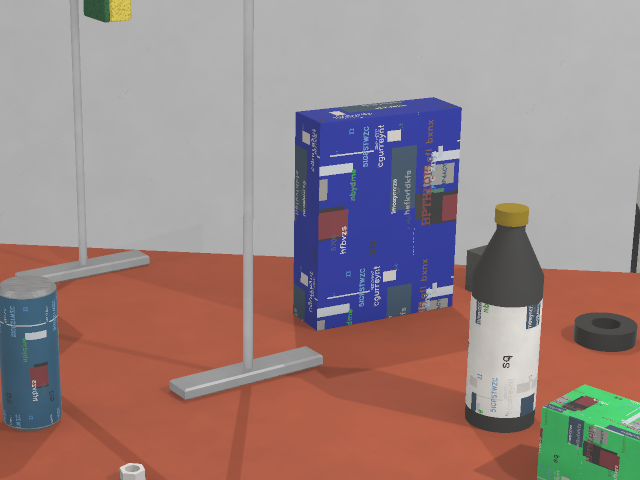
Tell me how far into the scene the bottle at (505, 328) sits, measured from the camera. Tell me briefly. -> Looks like 1.30 m.
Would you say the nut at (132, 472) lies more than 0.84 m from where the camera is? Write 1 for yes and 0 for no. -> 1
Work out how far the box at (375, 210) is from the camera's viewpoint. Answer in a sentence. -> It's roughly 1.55 m from the lens.
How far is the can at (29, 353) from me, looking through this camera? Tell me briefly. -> Close to 1.29 m.
